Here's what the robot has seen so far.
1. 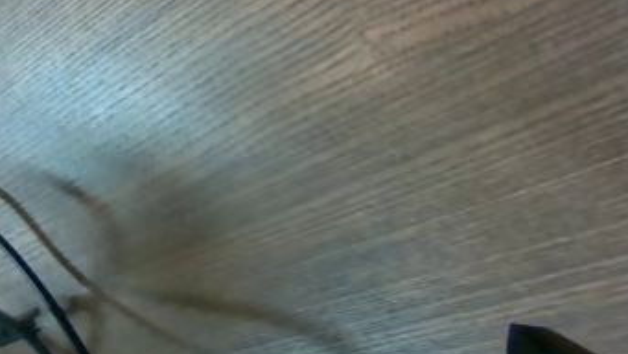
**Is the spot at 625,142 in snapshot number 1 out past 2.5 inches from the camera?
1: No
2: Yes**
2

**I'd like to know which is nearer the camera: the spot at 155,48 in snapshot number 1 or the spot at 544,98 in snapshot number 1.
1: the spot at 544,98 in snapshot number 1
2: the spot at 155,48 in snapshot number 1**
1

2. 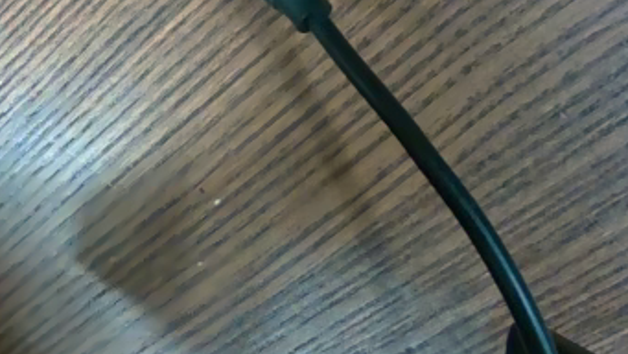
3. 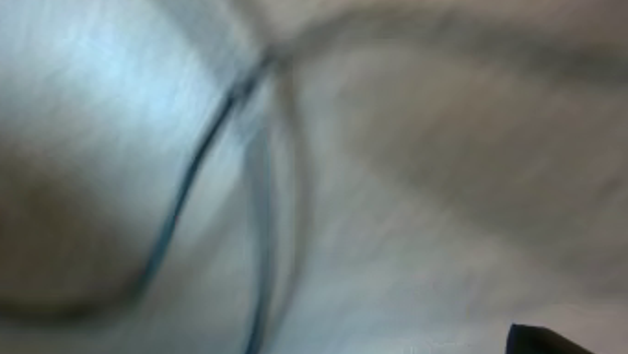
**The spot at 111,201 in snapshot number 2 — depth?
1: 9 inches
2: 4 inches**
2

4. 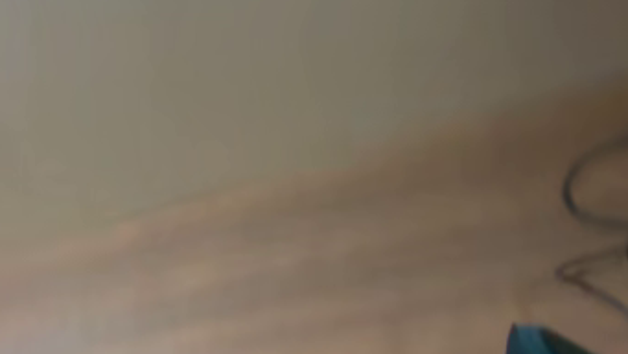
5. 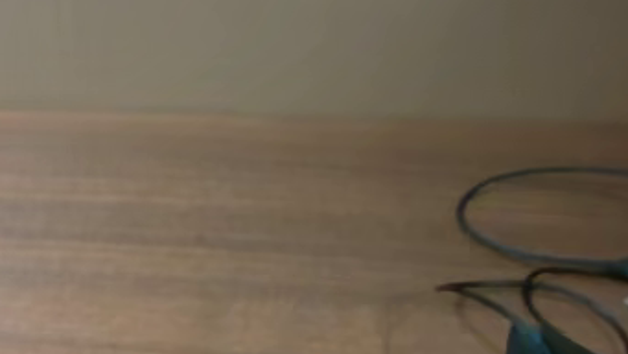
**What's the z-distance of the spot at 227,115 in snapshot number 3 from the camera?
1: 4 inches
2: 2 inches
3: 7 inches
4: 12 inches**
3

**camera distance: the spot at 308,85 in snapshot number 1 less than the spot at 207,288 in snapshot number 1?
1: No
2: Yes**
2

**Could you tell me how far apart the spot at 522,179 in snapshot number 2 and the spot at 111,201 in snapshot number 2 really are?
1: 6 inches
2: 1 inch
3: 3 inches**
3

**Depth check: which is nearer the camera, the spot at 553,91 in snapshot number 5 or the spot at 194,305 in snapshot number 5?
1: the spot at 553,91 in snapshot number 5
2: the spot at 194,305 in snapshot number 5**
2

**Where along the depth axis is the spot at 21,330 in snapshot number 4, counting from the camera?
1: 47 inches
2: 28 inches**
2

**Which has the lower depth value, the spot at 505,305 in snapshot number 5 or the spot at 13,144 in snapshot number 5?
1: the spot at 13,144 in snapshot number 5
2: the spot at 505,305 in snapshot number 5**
2

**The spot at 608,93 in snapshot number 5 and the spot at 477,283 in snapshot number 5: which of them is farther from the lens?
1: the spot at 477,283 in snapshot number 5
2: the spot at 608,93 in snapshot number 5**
2

